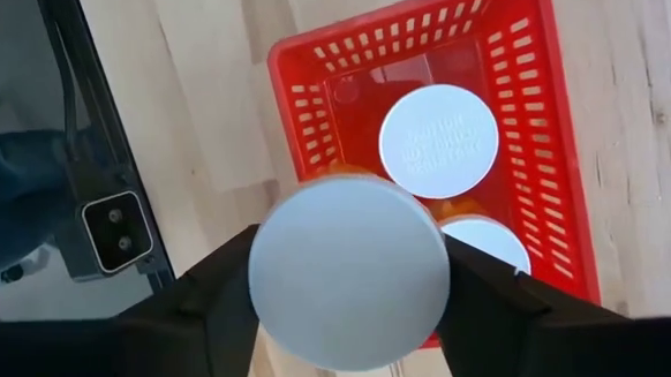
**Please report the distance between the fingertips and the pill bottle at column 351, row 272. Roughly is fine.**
The pill bottle at column 351, row 272 is located 1 inch from the end effector's fingertips.

